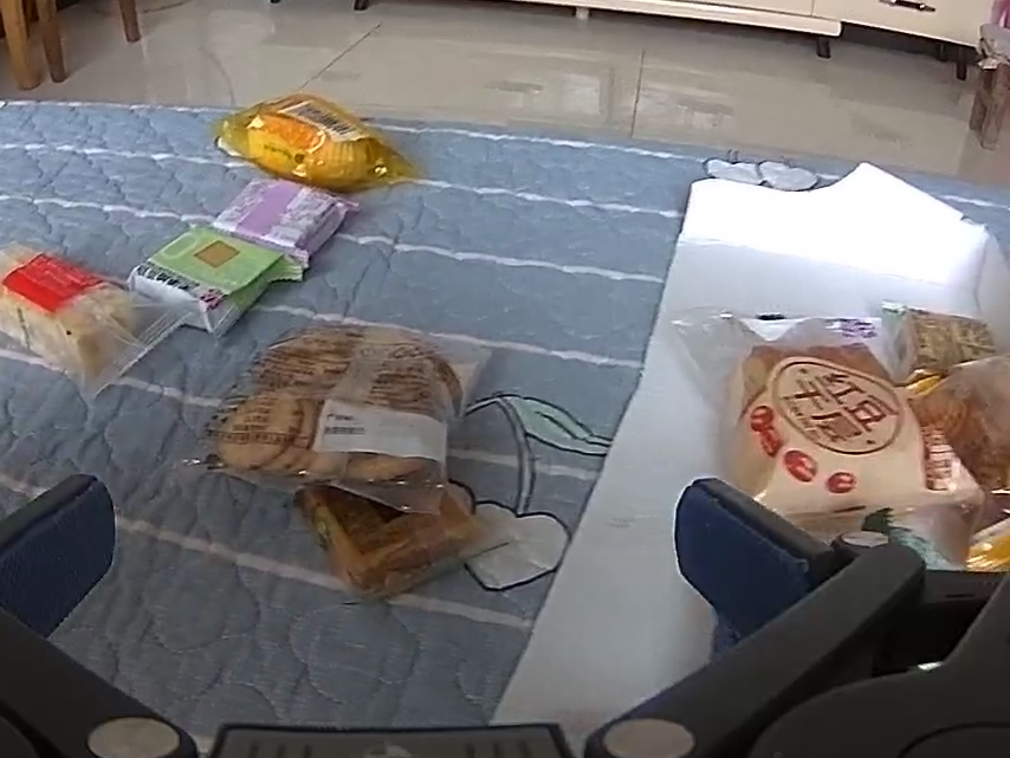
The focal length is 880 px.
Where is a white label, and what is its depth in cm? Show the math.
Location: (349, 429)
Endpoints: (319, 425), (446, 437)
Span in the image = √((446 - 319)² + (437 - 425)²) = 128 px
True span ≈ 3.8 cm
Depth = focal length × true span / span in the image = 880 × 3.8 / 128 = 26.1 cm
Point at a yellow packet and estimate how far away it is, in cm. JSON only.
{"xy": [310, 141], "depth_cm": 44.2}
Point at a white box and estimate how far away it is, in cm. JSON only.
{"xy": [619, 632], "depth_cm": 22.7}
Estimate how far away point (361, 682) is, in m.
0.218
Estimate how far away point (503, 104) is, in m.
1.904
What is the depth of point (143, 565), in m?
0.253
